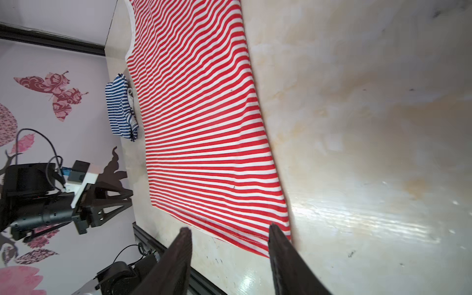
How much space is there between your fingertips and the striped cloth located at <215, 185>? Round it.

Around 0.17 m

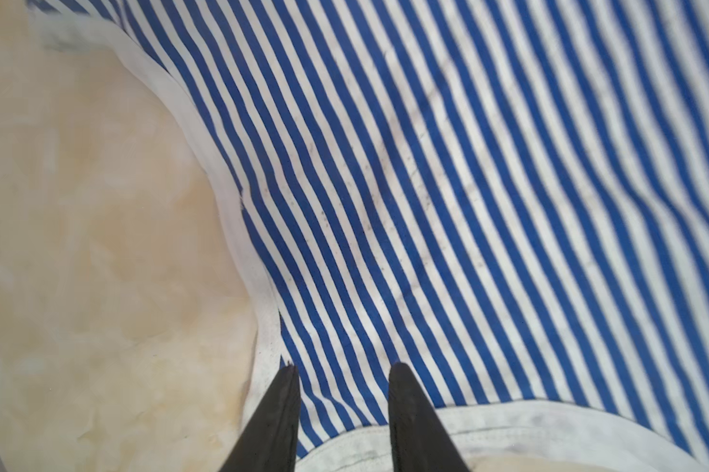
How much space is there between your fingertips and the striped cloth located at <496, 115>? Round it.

Around 0.11 m

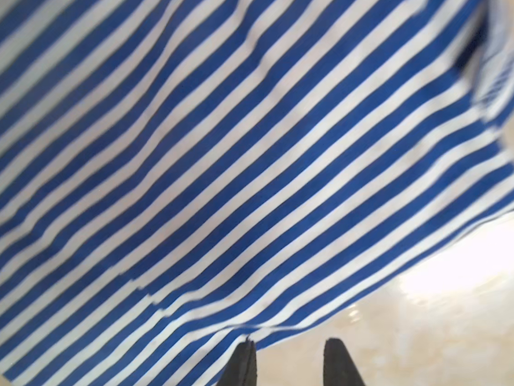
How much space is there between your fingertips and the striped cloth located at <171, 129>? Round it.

Around 0.10 m

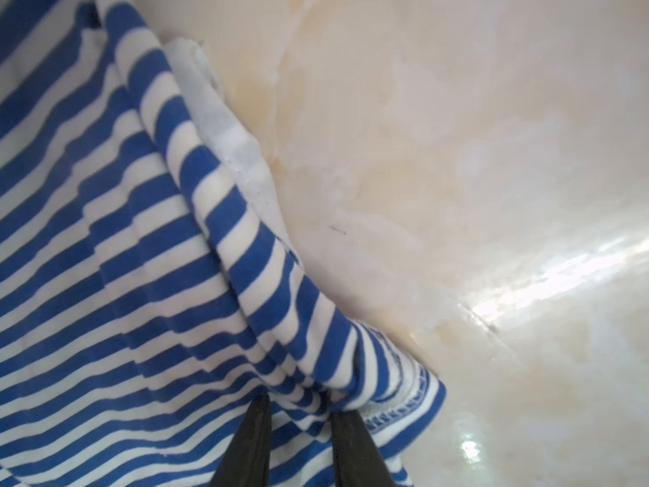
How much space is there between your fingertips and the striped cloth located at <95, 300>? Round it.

Around 0.07 m

